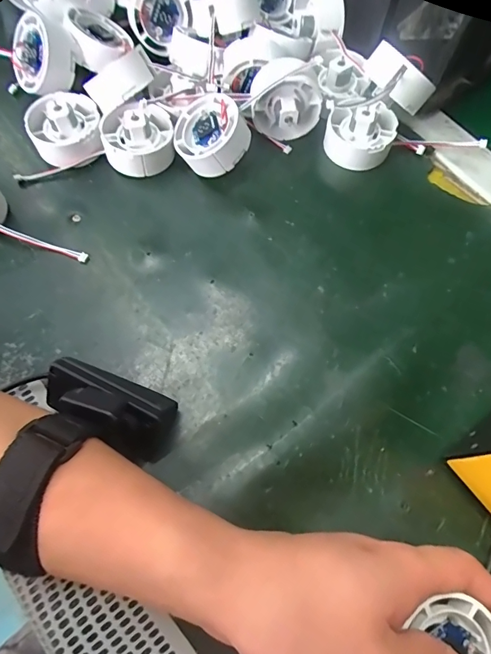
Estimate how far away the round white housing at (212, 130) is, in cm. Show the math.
Edge pixels: (180, 157), (238, 106)
Actual size ≈ 5.8 cm
Size in the image = √((238 − 180)² + (157 − 106)²) = 77 px
Focal length ≈ 420 px
Depth = focal length × actual size / size in the image = 420 × 5.8 / 77 = 31.6 cm
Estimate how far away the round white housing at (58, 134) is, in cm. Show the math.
Edge pixels: (23, 119), (100, 119)
Actual size ≈ 6.0 cm
Size in the image = 100 − 23 = 77 px
Depth = focal length × actual size / size in the image = 420 × 6.0 / 77 = 32.7 cm
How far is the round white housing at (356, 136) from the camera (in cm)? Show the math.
Edge pixels: (323, 137), (396, 137)
Actual size ≈ 5.8 cm
Size in the image = 396 − 323 = 73 px
Depth = focal length × actual size / size in the image = 420 × 5.8 / 73 = 33.4 cm
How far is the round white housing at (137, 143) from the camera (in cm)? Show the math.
Edge pixels: (136, 100), (136, 178)
Actual size ≈ 6.0 cm
Size in the image = 178 − 100 = 78 px
Depth = focal length × actual size / size in the image = 420 × 6.0 / 78 = 32.3 cm
